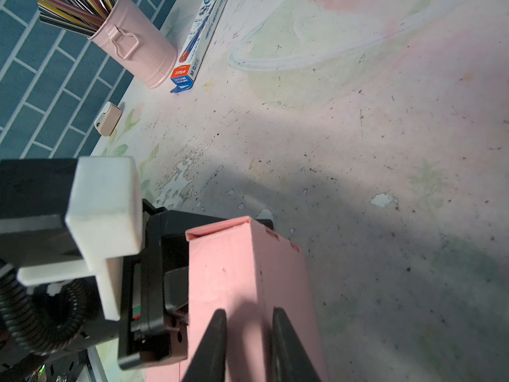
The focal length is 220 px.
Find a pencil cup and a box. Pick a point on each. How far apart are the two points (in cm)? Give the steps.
Pencil cup: at (127, 36), depth ≈ 36.5 cm
Box: at (211, 7), depth ≈ 39.5 cm
Offset across the image ≈ 14.9 cm
Depth offset = 39.5 - 36.5 = 3.0 cm
Total distance = √(offset across the image² + depth offset²) = √(14.9² + 3.0²) = 15.2 cm
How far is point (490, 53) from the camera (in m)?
0.166
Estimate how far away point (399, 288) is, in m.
0.151
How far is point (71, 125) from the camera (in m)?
0.529
